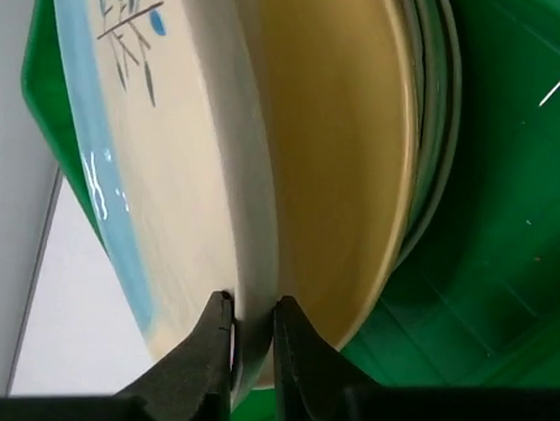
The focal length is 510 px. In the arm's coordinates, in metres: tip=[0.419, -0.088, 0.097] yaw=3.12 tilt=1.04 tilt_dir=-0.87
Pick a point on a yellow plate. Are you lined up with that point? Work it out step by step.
Yellow plate: at (328, 33)
Where the gripper would land if lowered straight down: (341, 281)
Offset right in the image ≈ -0.007 m
Offset up in the image ≈ 0.083 m
Image right, in the arm's axes = (cos(yaw), sin(yaw)) = (cos(3.12), sin(3.12)) = (-1.000, 0.022)
Image up, in the arm's axes = (-sin(yaw), cos(yaw)) = (-0.022, -1.000)
Move = offset right × image right + offset up × image up = -0.007 × (-1.000, 0.022) + 0.083 × (-0.022, -1.000) = (0.005, -0.083) m
Goal = tip + move = (0.419, -0.088) + (0.005, -0.083) = (0.424, -0.171) m
Distance to move = √(0.005² + (-0.083)²) = 0.083 m
Lined up (within 0.02 m)? 0.083 ≥ 0.02, so no
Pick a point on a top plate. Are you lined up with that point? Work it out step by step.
Top plate: at (153, 158)
Where the gripper would land if lowered straight down: (341, 281)
Offset right in the image ≈ -0.072 m
Offset up in the image ≈ 0.041 m
Image right, in the arm's axes = (cos(yaw), sin(yaw)) = (cos(3.12), sin(3.12)) = (-1.000, 0.022)
Image up, in the arm's axes = (-sin(yaw), cos(yaw)) = (-0.022, -1.000)
Move = offset right × image right + offset up × image up = -0.072 × (-1.000, 0.022) + 0.041 × (-0.022, -1.000) = (0.071, -0.043) m
Goal = tip + move = (0.419, -0.088) + (0.071, -0.043) = (0.490, -0.131) m
Distance to move = √(0.071² + (-0.043)²) = 0.083 m
Lined up (within 0.02 m)? 0.083 ≥ 0.02, so no
